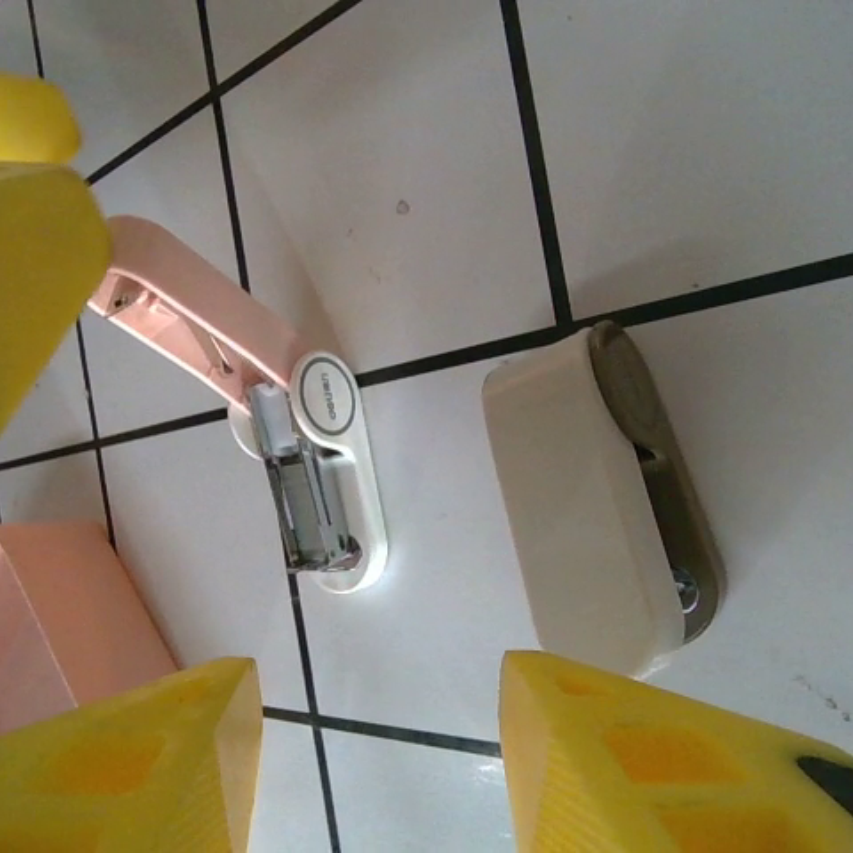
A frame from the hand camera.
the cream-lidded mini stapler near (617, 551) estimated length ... 0.06 meters
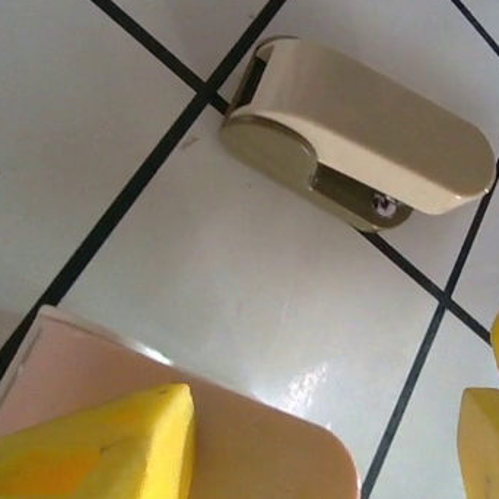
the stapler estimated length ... 0.06 meters
